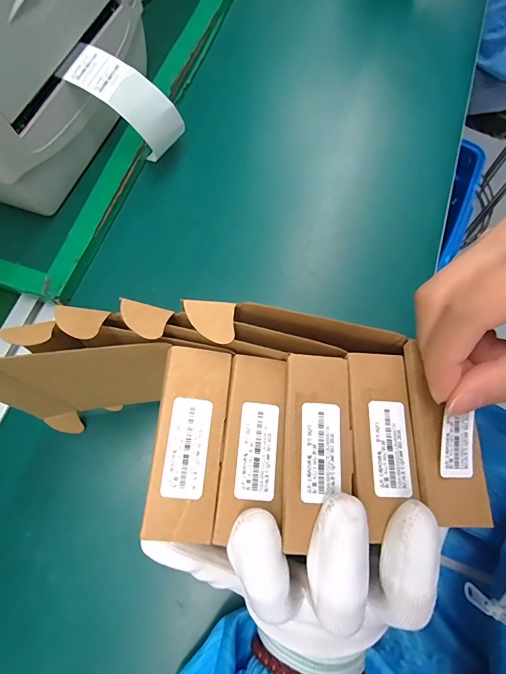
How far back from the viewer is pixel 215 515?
152 mm

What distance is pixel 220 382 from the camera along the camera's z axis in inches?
6.64

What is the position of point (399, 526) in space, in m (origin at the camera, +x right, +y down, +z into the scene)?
(0.055, 0.071, 0.143)

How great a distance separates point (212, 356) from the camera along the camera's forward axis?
172 mm

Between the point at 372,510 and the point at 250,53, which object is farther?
the point at 250,53

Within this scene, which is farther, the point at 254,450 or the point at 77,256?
the point at 77,256

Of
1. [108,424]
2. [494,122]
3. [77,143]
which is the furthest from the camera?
[494,122]

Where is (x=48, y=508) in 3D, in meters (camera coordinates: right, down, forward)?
(-0.146, 0.123, 0.272)

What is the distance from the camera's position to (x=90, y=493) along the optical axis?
0.931 ft

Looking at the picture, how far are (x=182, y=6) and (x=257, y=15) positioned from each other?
12.7 cm

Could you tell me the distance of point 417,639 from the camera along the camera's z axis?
32.6 centimetres

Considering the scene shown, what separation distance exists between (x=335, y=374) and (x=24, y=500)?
247 millimetres

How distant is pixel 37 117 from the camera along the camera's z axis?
0.928ft

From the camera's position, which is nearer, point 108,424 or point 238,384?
point 238,384

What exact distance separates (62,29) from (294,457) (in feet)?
1.123

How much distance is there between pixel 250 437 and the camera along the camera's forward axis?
0.163 m

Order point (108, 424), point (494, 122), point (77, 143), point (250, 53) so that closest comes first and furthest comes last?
point (108, 424)
point (77, 143)
point (250, 53)
point (494, 122)

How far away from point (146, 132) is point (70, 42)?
0.258 feet

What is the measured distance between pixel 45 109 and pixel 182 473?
0.962 ft

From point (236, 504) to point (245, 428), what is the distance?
0.030 m

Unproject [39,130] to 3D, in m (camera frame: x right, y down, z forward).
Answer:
(-0.160, -0.155, 0.286)

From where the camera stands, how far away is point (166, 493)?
149 millimetres

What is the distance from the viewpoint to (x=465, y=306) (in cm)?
13.8
